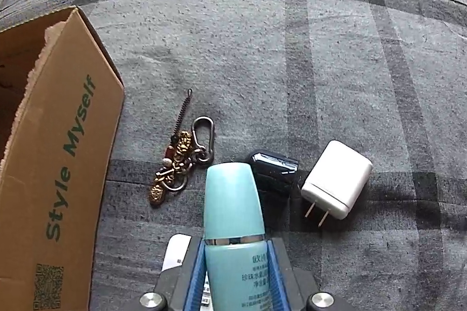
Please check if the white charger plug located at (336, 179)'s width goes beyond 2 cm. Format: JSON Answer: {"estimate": true}
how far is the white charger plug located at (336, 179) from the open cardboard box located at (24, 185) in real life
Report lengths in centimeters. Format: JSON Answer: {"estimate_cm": 21.5}
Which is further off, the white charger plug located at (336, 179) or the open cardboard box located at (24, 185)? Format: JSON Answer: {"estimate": "white charger plug"}
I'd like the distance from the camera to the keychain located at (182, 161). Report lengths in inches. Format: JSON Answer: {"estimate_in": 9.6}
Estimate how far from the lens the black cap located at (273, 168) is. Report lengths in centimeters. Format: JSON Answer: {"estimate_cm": 20.7}
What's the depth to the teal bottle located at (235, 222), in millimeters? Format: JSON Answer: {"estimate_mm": 108}
